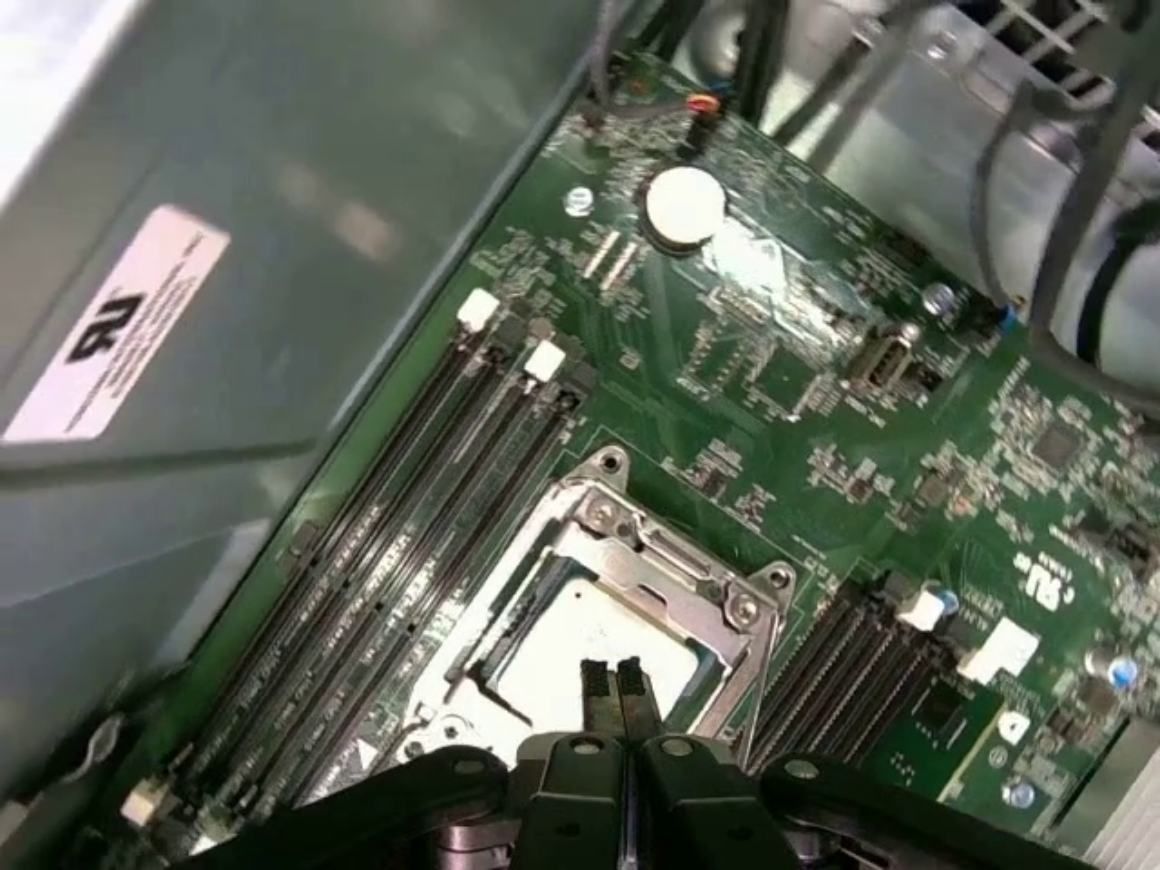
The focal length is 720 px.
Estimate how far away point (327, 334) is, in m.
0.14
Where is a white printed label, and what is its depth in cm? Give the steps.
Location: (164, 267)
Endpoints: (46, 441), (195, 220)
Size in pixels = √((195 − 46)² + (441 − 220)²) = 267 px
Physical size ≈ 3.0 cm
Depth = focal length × physical size / size in pixels = 720 × 3.0 / 267 = 8.1 cm
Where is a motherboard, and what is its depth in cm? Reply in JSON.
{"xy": [698, 426], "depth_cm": 19.6}
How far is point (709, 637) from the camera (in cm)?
19.0
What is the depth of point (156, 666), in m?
0.19
